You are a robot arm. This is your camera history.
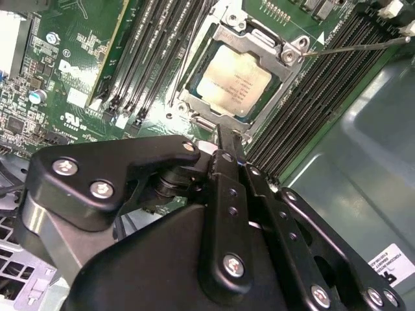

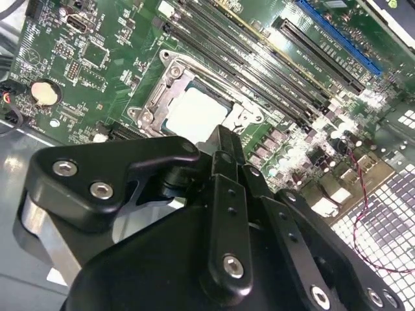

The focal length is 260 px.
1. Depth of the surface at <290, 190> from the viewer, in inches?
about 4.9 inches
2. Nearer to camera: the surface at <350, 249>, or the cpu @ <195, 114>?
the surface at <350, 249>
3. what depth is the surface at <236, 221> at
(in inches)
about 3.1 inches
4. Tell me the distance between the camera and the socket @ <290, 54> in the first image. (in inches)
about 7.1 inches
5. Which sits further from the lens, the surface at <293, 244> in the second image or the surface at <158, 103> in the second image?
the surface at <158, 103> in the second image
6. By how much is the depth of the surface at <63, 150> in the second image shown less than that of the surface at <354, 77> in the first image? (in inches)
4.5 inches
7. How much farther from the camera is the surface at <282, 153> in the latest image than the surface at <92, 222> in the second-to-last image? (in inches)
7.2 inches
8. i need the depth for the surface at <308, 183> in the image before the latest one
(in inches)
about 8.3 inches
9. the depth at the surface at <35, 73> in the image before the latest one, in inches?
about 7.2 inches
